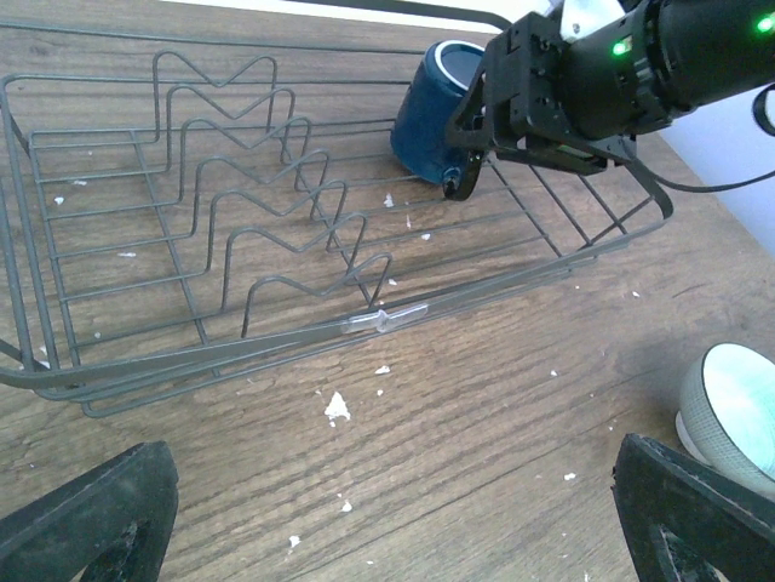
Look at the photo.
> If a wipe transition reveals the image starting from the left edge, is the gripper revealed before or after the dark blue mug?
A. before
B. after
A
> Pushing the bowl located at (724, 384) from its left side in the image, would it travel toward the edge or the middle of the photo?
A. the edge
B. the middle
A
